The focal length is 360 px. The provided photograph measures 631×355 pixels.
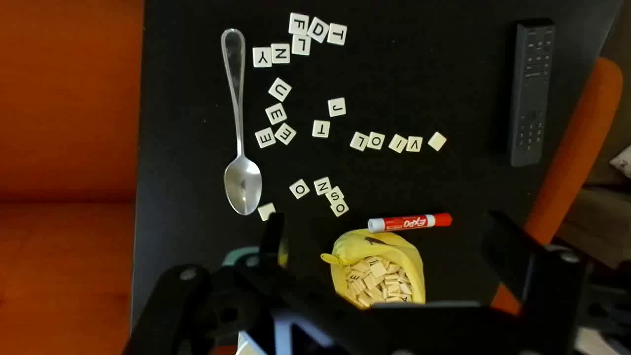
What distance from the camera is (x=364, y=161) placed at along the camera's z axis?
45.1 cm

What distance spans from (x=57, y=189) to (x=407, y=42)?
31.85 inches

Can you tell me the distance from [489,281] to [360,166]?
1.068 ft

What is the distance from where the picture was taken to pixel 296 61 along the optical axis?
15.18 inches

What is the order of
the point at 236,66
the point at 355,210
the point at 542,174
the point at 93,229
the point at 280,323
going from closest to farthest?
the point at 280,323, the point at 236,66, the point at 355,210, the point at 542,174, the point at 93,229

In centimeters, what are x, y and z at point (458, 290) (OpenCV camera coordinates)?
(22.9, 17.8, 58.2)

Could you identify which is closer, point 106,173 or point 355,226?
point 355,226

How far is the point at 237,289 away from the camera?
11.1cm

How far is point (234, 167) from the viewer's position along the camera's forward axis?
1.313 ft

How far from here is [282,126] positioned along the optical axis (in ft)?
1.337

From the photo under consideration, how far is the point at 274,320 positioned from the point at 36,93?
84.6 centimetres

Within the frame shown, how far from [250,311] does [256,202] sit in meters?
0.300

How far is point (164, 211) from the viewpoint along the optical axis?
411 millimetres

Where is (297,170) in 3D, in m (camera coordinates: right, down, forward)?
(-0.022, -0.011, 0.432)

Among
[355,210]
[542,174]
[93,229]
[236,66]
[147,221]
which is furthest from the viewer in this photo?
[93,229]

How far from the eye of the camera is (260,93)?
0.388 meters

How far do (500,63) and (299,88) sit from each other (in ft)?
0.842

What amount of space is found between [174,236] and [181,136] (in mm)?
123

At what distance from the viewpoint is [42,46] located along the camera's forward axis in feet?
2.235

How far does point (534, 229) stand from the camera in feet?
3.224

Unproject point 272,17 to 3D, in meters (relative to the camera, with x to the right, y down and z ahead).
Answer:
(-0.044, -0.163, 0.364)

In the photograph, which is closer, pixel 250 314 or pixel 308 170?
pixel 250 314

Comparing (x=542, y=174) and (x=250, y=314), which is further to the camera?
(x=542, y=174)
